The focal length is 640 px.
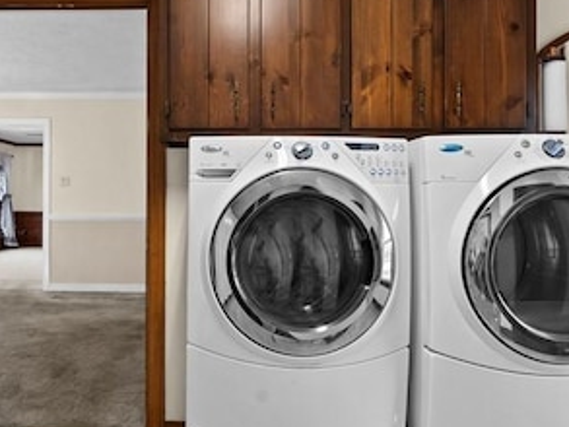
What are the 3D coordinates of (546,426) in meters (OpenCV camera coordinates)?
(0.73, 0.60, 1.92)

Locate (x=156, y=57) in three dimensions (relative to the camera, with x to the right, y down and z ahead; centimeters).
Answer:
(-59, -72, 286)

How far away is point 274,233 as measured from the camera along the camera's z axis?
1912mm

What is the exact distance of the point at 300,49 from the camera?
2471 mm

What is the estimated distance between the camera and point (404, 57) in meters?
2.51

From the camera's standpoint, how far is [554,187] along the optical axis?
1887 millimetres

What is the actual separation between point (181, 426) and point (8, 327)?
111 inches

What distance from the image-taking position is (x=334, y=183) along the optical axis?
6.13ft

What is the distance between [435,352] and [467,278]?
0.24 meters

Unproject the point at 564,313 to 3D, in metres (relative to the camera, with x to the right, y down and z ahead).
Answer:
(0.80, 0.29, 1.97)

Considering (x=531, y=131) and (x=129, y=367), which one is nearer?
(x=531, y=131)

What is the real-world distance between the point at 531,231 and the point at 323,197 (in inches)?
24.2

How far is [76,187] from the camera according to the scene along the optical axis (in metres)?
7.27

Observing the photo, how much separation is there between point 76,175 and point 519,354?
6.27 m

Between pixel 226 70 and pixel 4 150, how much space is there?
452 inches

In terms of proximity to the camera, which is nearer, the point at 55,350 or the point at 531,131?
the point at 531,131

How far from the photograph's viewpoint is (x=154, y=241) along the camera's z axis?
2.84 metres

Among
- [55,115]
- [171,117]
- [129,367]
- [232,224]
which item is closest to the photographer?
[232,224]

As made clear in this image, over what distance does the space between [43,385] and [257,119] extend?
6.96 feet

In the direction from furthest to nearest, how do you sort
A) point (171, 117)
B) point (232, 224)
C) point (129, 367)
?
point (129, 367), point (171, 117), point (232, 224)

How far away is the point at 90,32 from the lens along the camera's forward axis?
4774 millimetres

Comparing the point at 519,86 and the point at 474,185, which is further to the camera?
the point at 519,86

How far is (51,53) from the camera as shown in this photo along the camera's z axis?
5410mm
